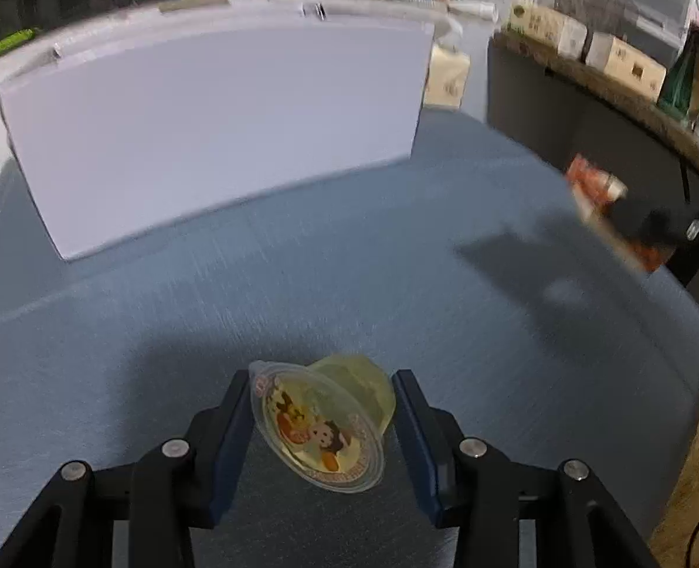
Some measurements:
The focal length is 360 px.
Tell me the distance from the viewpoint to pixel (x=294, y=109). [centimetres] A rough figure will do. 21 cm
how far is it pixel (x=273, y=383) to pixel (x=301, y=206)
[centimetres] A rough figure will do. 16 cm
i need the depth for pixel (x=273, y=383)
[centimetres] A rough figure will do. 10 cm
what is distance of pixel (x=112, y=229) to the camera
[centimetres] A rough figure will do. 19 cm
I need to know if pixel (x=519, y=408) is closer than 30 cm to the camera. yes
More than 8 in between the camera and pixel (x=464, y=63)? yes
